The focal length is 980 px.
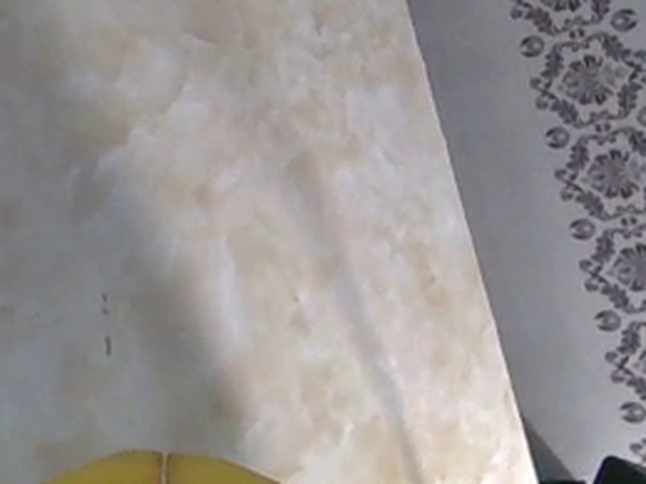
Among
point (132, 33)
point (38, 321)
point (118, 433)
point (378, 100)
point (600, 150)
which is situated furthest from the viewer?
point (600, 150)

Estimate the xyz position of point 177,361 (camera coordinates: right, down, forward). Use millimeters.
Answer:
(-54, 44, 361)

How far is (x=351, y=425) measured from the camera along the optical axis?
0.46m

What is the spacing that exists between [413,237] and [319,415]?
14.3cm

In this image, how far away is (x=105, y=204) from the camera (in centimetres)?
34.1

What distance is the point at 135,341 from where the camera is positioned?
0.34 meters

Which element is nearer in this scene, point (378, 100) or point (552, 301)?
point (378, 100)

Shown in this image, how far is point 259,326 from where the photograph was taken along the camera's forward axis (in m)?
0.41

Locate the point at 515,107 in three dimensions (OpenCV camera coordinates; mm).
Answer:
(121, -87, 652)

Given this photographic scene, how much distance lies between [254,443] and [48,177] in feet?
0.46

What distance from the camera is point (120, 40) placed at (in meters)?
0.36

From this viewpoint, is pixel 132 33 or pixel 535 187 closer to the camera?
pixel 132 33

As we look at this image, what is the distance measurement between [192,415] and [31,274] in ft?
0.30

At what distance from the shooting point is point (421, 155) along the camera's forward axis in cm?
57.2

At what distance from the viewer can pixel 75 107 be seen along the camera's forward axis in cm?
33.6

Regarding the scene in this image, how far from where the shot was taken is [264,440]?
1.309 ft

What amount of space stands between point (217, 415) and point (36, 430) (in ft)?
0.30

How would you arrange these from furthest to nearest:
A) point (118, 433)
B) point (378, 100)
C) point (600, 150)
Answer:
point (600, 150)
point (378, 100)
point (118, 433)

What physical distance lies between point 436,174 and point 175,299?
25.7 centimetres

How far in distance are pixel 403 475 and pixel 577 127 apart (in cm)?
26.4

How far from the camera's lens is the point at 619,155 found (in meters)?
0.63

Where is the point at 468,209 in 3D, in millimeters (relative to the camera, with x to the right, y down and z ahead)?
(95, -23, 680)
